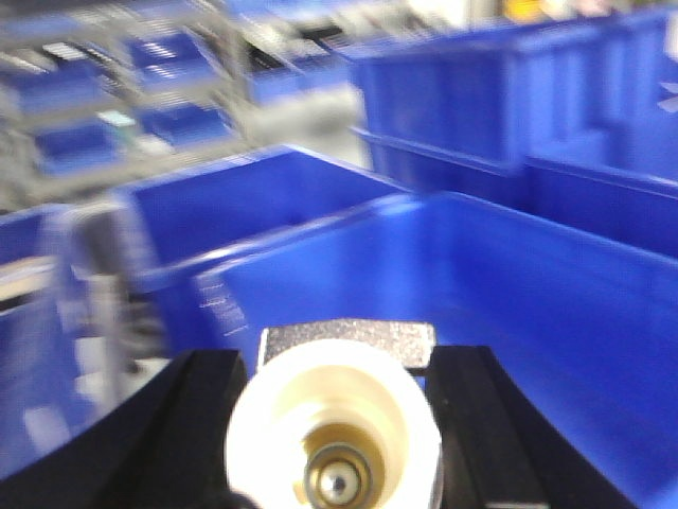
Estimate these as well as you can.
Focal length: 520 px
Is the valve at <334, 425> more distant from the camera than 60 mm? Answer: yes
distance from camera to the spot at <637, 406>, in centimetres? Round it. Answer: 48 cm
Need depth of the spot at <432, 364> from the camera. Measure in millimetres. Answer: 104 mm
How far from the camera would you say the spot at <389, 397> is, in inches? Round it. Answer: 4 in
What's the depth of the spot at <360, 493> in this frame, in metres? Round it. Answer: 0.10 m
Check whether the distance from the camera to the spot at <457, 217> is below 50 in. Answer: yes
